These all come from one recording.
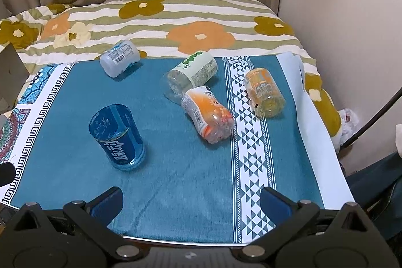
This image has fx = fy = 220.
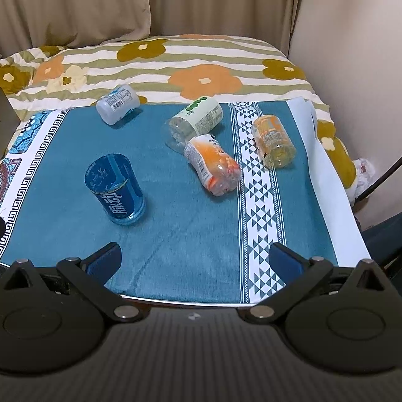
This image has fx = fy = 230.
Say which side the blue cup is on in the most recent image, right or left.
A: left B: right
A
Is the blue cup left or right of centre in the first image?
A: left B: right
A
